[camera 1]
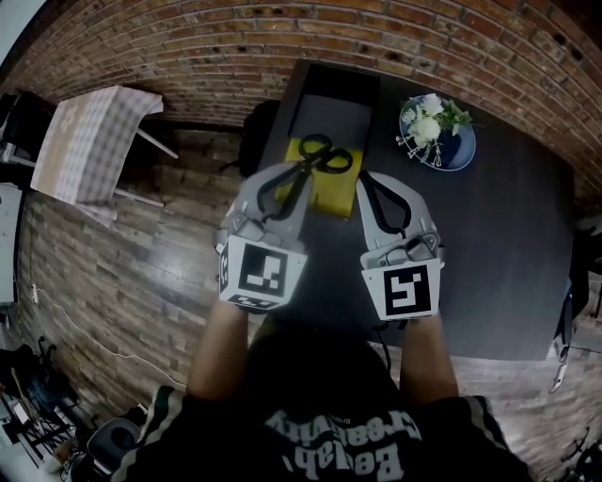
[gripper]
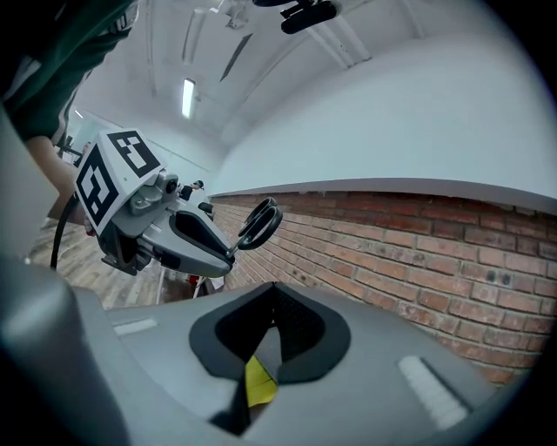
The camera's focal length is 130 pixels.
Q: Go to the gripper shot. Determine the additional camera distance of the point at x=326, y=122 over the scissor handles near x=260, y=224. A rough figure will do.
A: 23 inches.
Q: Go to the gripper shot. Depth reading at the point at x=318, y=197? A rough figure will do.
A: 30 inches.
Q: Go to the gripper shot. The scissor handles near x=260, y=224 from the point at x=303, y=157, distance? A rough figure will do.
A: 30 inches.
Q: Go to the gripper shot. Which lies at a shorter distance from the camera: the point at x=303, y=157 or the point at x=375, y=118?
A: The point at x=375, y=118.
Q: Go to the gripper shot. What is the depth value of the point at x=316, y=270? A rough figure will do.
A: 23 inches.
